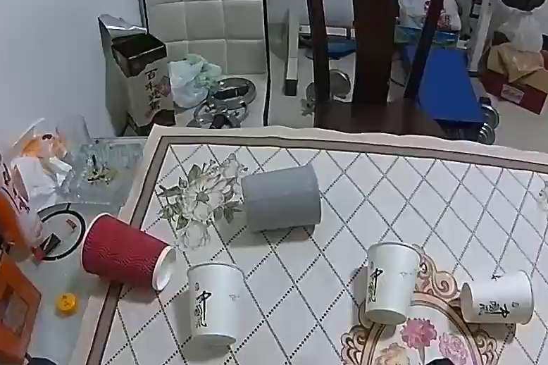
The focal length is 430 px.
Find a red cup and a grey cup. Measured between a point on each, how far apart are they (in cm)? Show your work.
Red cup: pixel (119, 251), depth ≈ 50.7 cm
Grey cup: pixel (275, 197), depth ≈ 53.6 cm
Gap in the image plane ≈ 20.0 cm
Depth gap = 53.6 - 50.7 = 2.9 cm
Total distance = √(gap in the image plane² + depth gap²) = √(20.0² + 2.9²) = 20.2 cm
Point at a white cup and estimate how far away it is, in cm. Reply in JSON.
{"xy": [393, 263], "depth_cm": 47.3}
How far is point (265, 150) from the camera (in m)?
0.671
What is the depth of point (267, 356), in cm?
46.7
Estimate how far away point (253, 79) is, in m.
1.294
